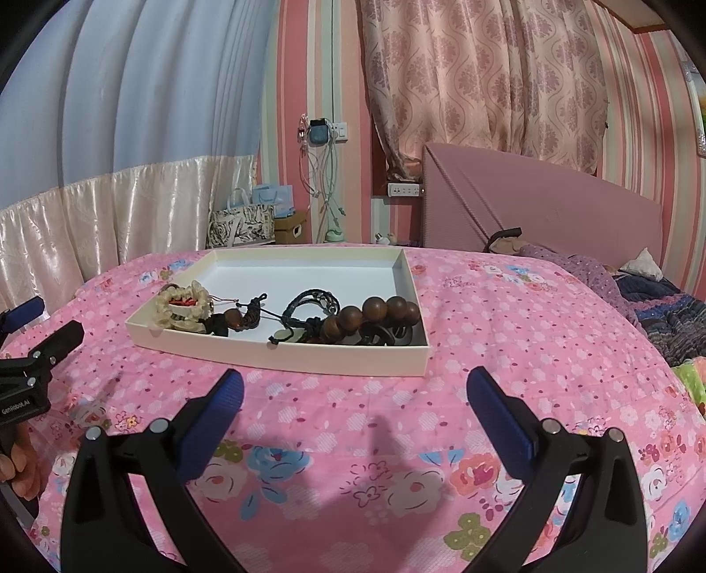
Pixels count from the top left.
<question>Camera-to-spot at x=346, y=186 range, in cm?</question>
<answer>Approx. 121.6 centimetres</answer>
<question>Can you tell how far the spot at x=188, y=150 is from the camera, in cm?</question>
<answer>Approx. 62.7 centimetres</answer>
<question>Camera-to-spot at x=258, y=459 range, in cm?</question>
<answer>Approx. 14.8 centimetres</answer>
<question>For the spot at x=276, y=396 and the spot at x=308, y=196, whose distance to the camera is larger?</question>
<answer>The spot at x=308, y=196</answer>
<question>how much further is the spot at x=356, y=107 than the spot at x=358, y=478 from the cam
Give it in cm.</question>
<answer>Approx. 90.2 centimetres</answer>
